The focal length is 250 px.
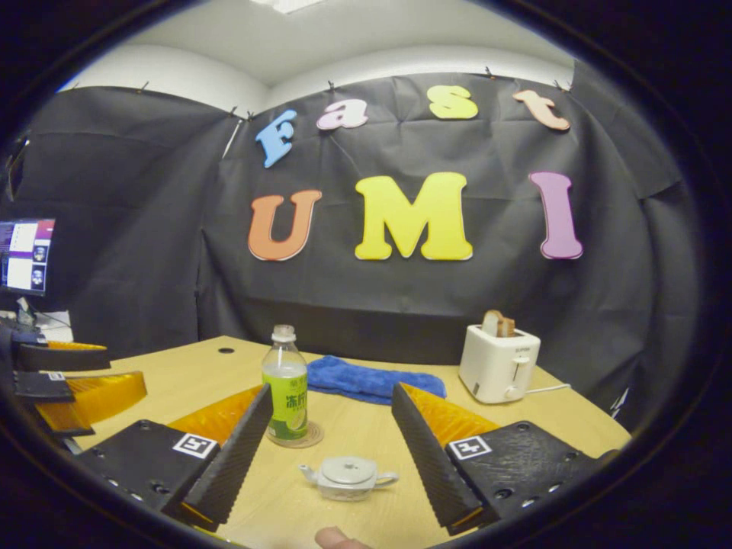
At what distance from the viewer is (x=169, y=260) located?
78.7cm

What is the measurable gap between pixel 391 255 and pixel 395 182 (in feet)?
0.934

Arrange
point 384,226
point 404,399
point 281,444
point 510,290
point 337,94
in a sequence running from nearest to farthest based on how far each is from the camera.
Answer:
point 404,399, point 281,444, point 510,290, point 384,226, point 337,94

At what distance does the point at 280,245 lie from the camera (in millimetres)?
839

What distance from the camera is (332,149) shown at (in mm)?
867

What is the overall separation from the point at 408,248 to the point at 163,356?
0.831 m

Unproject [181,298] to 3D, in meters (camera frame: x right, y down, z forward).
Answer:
(-0.781, 0.113, 0.820)

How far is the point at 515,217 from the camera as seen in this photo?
60.1cm

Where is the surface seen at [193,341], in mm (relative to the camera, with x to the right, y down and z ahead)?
(-751, 338, 841)

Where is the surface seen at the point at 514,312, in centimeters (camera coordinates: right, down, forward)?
(41.9, 11.4, 58.9)

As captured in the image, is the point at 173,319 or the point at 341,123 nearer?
the point at 173,319

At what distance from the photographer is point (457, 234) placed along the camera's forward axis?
668 mm

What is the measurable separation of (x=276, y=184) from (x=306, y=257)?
1.412 feet

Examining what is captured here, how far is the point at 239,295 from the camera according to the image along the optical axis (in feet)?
2.788

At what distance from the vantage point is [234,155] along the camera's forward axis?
3.348ft

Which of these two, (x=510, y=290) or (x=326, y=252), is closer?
(x=510, y=290)

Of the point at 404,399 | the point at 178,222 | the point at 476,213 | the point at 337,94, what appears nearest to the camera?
the point at 404,399

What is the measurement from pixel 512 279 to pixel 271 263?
0.791m

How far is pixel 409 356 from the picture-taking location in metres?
0.673

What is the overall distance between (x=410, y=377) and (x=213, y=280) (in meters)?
0.884

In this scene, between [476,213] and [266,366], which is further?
[476,213]

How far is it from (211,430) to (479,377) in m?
0.506

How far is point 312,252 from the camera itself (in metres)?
0.795
